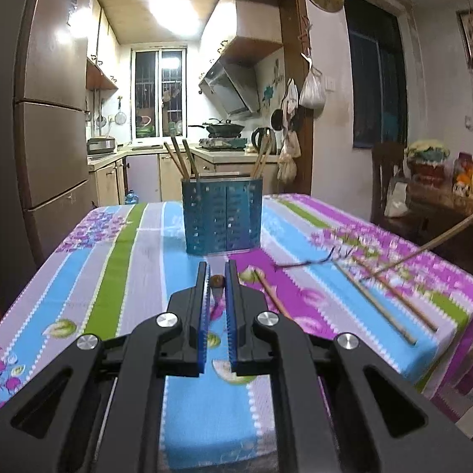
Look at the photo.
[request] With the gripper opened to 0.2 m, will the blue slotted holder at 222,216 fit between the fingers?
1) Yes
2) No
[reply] 1
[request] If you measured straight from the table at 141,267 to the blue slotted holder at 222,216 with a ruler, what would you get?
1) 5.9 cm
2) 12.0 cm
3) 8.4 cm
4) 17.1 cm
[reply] 4
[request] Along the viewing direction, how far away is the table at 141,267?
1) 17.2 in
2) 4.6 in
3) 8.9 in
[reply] 1
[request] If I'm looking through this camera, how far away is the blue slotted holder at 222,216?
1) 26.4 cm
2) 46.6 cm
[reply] 2
